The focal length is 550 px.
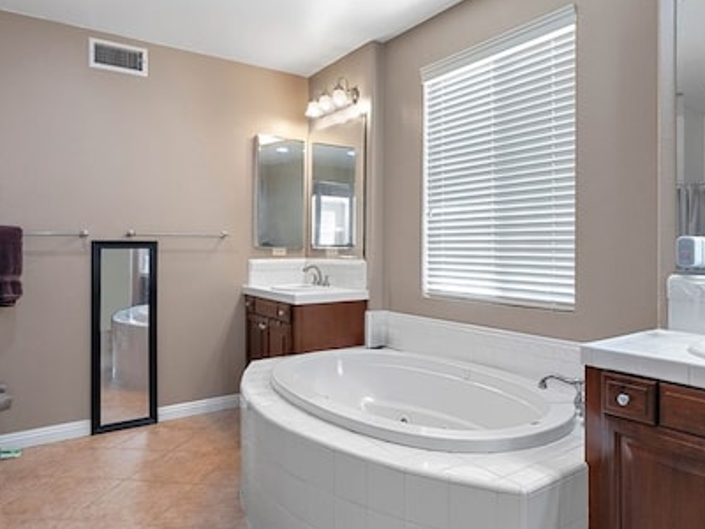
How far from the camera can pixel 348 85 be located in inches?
156

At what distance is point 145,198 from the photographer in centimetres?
400

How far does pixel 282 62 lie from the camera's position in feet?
13.9

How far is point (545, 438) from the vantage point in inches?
72.0

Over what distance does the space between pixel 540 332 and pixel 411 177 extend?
4.52 ft

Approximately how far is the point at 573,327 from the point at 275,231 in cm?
263

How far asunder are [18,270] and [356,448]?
257 cm

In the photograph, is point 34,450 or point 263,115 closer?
point 34,450

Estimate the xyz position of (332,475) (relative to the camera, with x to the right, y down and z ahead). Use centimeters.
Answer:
(-6, 71, 191)

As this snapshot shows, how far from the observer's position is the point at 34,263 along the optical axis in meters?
3.69

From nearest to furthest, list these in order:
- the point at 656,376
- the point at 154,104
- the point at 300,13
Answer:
the point at 656,376 → the point at 300,13 → the point at 154,104

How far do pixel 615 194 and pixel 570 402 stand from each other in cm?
88

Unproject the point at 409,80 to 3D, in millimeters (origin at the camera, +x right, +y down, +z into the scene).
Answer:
(376, -1177, 3472)

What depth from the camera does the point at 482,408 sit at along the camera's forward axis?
2.66 meters

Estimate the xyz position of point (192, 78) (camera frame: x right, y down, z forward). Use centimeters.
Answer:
(-112, -134, 412)

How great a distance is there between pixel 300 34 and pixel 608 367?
2.95 meters

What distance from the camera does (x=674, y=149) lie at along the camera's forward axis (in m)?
1.90

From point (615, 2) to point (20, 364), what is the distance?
12.5 feet

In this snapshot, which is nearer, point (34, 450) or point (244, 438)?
point (244, 438)

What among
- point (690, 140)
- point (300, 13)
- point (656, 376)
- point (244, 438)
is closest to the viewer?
point (656, 376)

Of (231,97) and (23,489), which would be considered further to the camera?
(231,97)

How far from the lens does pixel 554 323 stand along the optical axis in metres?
2.50

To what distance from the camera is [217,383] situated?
14.2 feet
